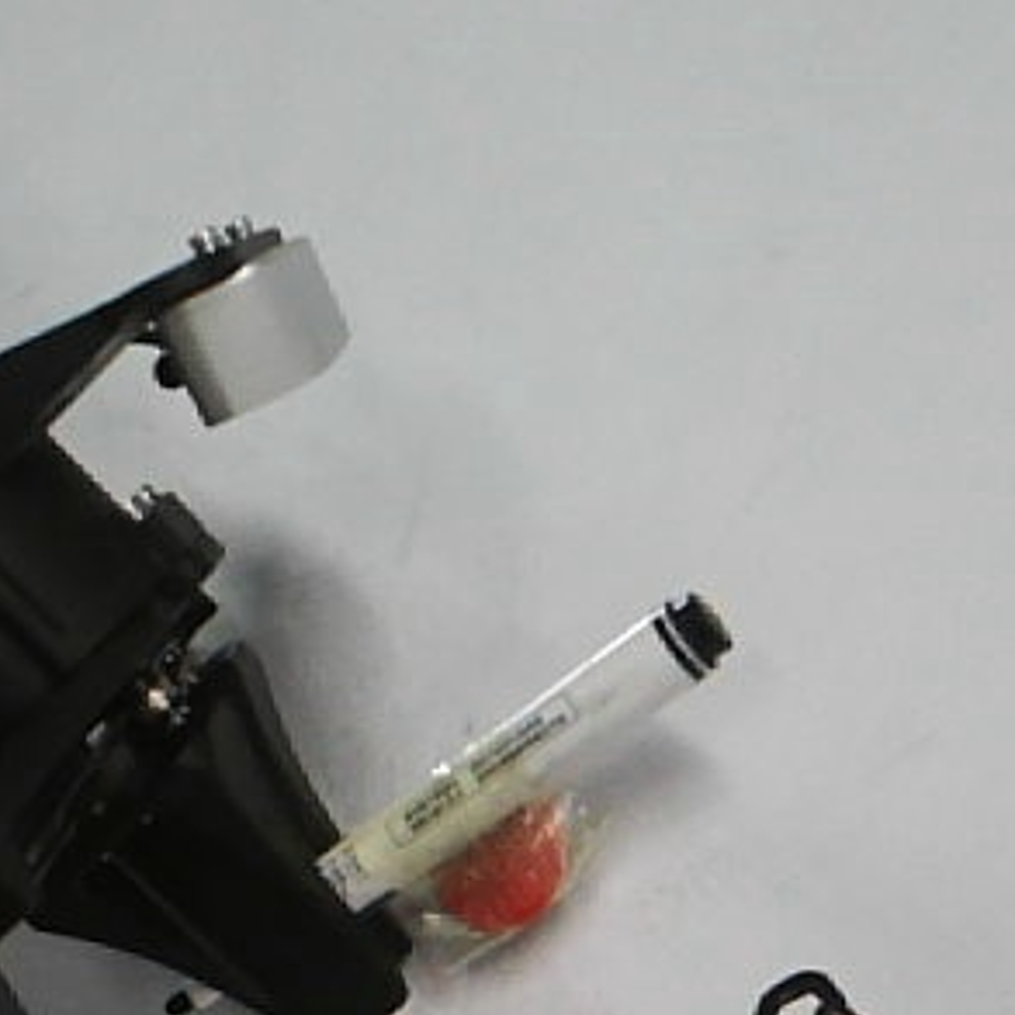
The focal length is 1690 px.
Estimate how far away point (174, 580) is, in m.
0.315
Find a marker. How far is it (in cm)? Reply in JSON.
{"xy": [652, 663], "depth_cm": 31.3}
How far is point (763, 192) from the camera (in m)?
0.376
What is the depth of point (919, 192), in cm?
35.2
